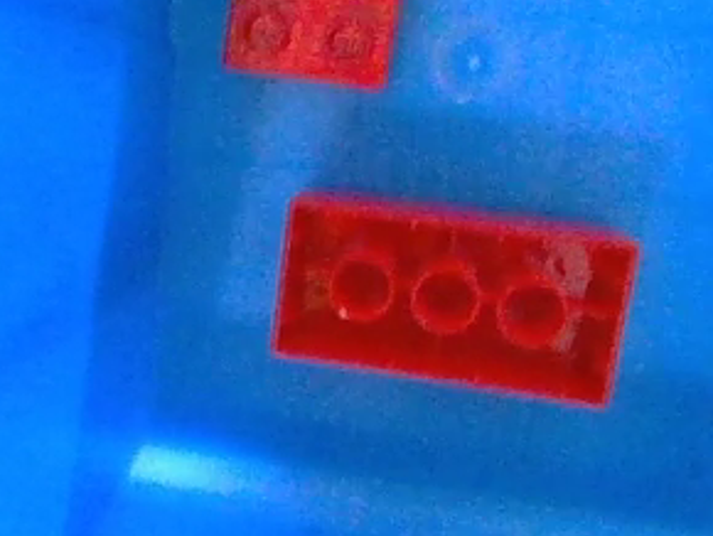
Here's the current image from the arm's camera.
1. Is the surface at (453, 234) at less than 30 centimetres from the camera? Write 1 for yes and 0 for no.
1
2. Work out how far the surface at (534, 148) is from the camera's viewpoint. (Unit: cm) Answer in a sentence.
The surface at (534, 148) lies at roughly 20.6 centimetres from the camera.
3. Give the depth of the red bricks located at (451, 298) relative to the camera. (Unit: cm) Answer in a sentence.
In this image, the depth of the red bricks located at (451, 298) is roughly 19.2 centimetres.
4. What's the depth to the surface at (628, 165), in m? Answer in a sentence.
The surface at (628, 165) appears at a camera distance of 0.205 metres.
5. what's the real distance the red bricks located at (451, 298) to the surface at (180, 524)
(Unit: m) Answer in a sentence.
The 3D distance between the red bricks located at (451, 298) and the surface at (180, 524) comes to 0.074 metres.
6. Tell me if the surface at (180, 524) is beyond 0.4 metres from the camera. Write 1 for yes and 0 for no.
0
